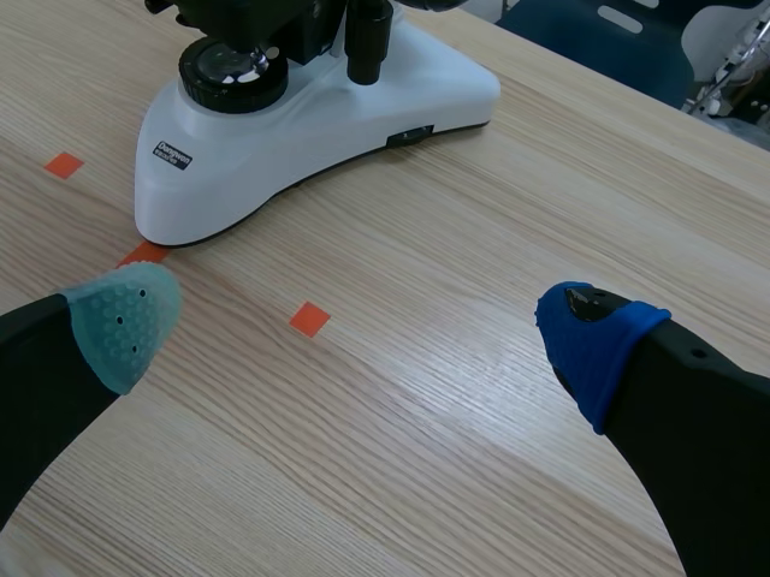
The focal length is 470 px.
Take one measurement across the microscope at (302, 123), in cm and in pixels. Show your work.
Actual size ~ 25.9 cm
Edges: (143, 123), (486, 123)
Apparent size = 486 - 143 = 343 px
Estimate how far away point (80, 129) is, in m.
0.351
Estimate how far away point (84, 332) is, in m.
0.085
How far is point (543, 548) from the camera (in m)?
0.256
